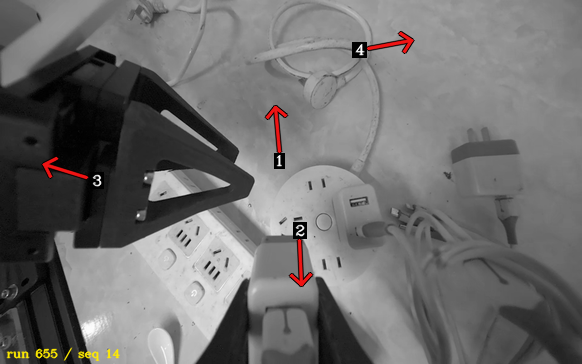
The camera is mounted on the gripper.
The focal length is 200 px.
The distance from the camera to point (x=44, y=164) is 6.7 cm.
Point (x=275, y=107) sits 25.2 cm from the camera.
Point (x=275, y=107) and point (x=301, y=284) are 21.2 cm apart.
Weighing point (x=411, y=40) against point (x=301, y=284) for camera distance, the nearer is point (x=301, y=284).
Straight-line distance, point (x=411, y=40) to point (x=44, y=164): 32.8 cm.
